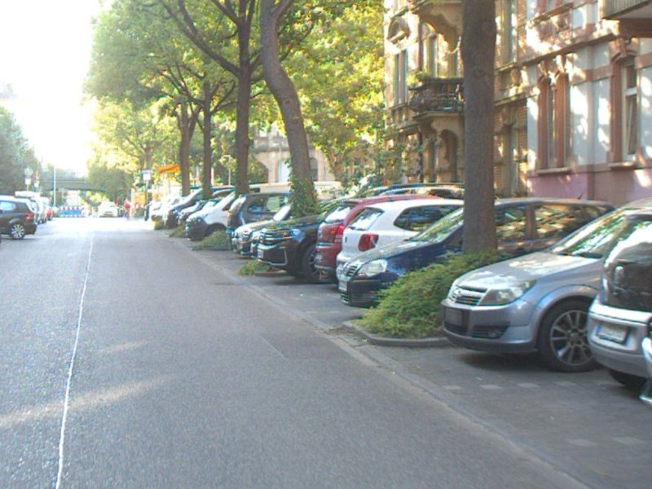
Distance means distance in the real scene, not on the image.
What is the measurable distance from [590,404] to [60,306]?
1051 centimetres

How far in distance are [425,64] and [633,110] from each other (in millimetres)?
16822

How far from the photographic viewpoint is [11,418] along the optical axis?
9.23 meters

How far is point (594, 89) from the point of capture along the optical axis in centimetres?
3071

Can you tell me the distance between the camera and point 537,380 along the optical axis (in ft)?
37.5

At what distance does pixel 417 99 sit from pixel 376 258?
85.5 feet

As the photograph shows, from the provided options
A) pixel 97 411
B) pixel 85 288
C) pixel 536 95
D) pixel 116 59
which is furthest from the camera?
pixel 116 59

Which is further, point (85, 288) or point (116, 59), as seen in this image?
point (116, 59)

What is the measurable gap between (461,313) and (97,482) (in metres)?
5.89

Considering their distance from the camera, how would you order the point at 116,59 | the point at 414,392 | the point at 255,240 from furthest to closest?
1. the point at 116,59
2. the point at 255,240
3. the point at 414,392

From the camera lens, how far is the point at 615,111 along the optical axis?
2958 cm

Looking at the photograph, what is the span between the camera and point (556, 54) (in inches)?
1281

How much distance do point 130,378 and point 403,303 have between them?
13.3ft

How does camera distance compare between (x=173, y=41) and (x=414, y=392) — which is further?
(x=173, y=41)

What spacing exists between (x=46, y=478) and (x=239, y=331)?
838 centimetres

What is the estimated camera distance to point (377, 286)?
16635 mm

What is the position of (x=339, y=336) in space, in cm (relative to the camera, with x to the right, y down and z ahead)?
(14, 99, 1507)

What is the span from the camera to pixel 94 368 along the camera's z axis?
12.1 meters

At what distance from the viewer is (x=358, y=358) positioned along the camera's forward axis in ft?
42.9

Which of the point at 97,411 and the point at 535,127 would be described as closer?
the point at 97,411

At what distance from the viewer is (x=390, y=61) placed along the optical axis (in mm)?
50632

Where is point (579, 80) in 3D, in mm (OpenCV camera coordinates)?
(5829, -3638, 31132)

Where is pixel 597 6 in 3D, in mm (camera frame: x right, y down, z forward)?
(6134, -5156, 30476)
